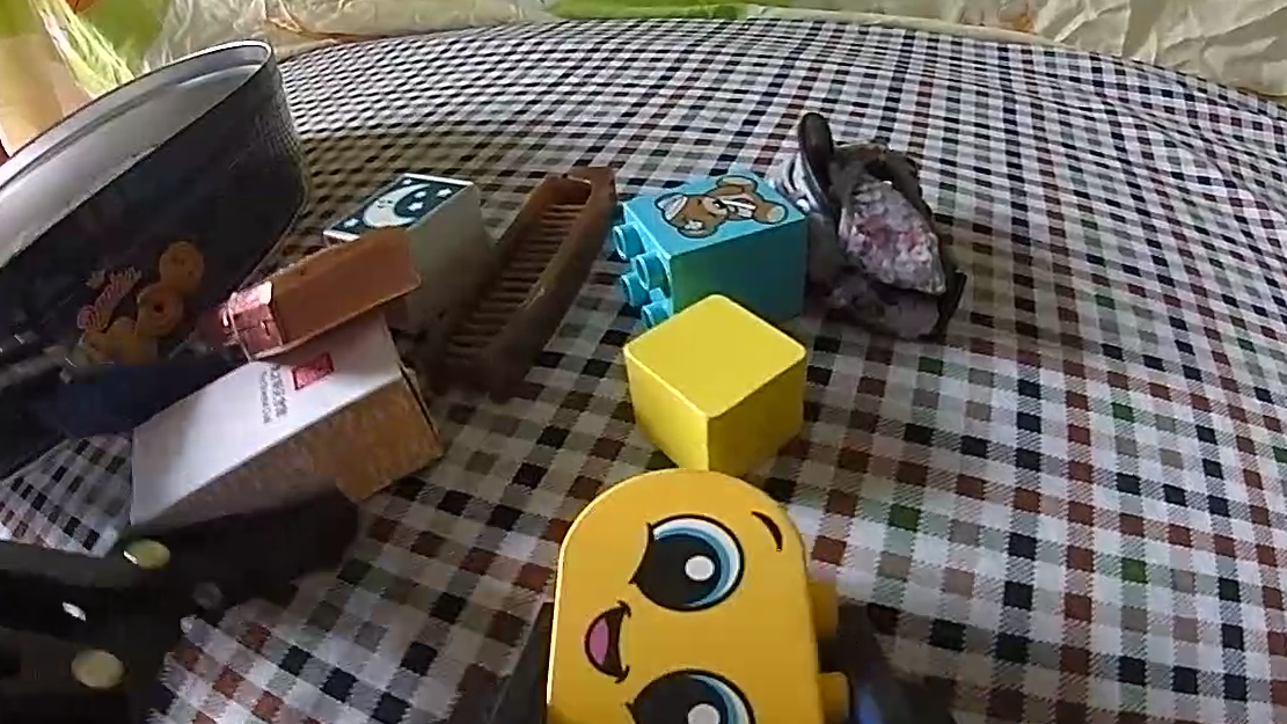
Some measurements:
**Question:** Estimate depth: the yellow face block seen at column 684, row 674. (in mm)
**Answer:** About 93 mm.

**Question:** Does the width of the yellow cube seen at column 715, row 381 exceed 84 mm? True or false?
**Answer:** False.

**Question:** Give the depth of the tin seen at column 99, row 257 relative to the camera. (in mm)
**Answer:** About 161 mm.

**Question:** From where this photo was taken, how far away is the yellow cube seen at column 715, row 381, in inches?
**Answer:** About 5.6 in.

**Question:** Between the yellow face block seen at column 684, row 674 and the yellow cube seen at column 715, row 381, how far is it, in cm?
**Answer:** About 6.6 cm.

